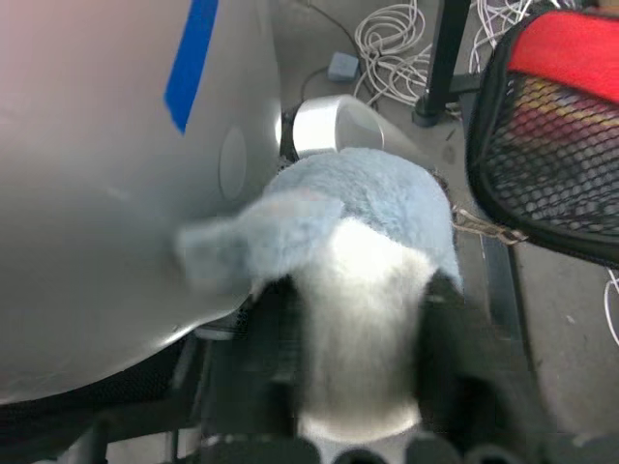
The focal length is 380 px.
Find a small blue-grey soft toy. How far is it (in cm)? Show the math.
Location: (353, 222)
Edge pixels: (279, 174), (417, 407)
Size in the image = sqrt((417 - 279)^2 + (407 - 174)^2) = 271 px
True size ≈ 5.7 cm
Distance = focal length * true size / size in the image = 380 * 5.7 / 271 = 8.0 cm
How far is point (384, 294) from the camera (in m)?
0.072
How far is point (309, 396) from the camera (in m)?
0.071
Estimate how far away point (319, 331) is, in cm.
7.2
